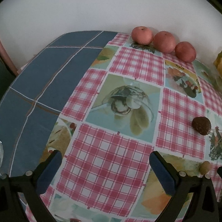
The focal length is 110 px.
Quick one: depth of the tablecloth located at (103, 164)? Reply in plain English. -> Its depth is about 0.14 m.
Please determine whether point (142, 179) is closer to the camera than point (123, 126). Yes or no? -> yes
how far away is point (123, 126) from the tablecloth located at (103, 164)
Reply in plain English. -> ~0.07 m
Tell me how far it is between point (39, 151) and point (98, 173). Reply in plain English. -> That's roughly 0.11 m.
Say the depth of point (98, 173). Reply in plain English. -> Depth: 0.13 m.
